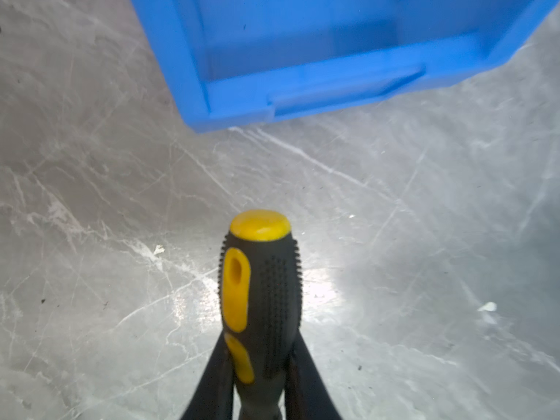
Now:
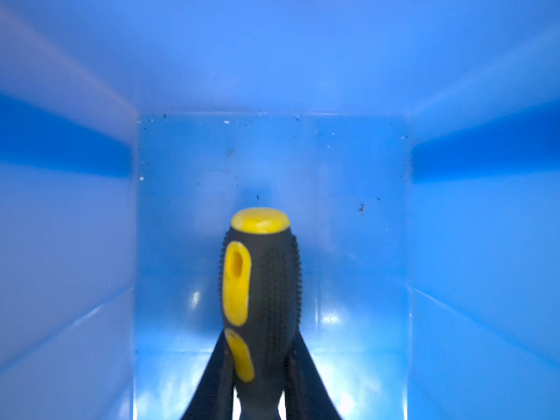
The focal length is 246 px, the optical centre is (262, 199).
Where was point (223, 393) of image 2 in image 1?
on the gripper
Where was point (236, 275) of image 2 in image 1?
moved
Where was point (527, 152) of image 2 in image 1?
out of view
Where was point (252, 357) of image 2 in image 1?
moved
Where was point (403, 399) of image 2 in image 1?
out of view
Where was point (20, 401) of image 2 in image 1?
out of view
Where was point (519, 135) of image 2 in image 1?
out of view
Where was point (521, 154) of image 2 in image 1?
out of view
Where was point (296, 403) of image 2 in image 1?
on the gripper
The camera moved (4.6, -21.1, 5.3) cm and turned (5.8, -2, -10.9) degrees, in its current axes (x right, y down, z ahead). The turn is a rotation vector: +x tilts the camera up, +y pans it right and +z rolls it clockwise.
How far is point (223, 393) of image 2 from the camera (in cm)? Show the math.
Same point in image 1: it moves with the camera, so can't triangulate
Estimated depth ≈ 5.8 cm
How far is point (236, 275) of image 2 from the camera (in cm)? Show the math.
Same point in image 1: it moved, so can't triangulate
Estimated depth ≈ 6.7 cm
